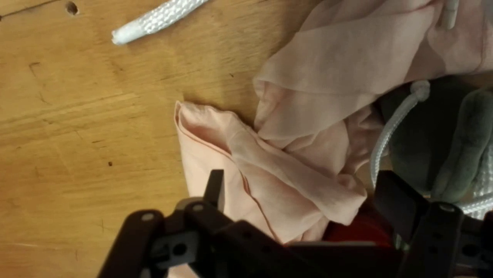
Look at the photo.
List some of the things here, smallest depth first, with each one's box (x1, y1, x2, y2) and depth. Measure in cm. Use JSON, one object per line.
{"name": "dark green plush toy", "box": [375, 76, 493, 203], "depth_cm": 16.7}
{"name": "pink cloth", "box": [175, 0, 493, 243], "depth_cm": 18.2}
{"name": "red object", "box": [323, 209, 393, 248], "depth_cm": 20.4}

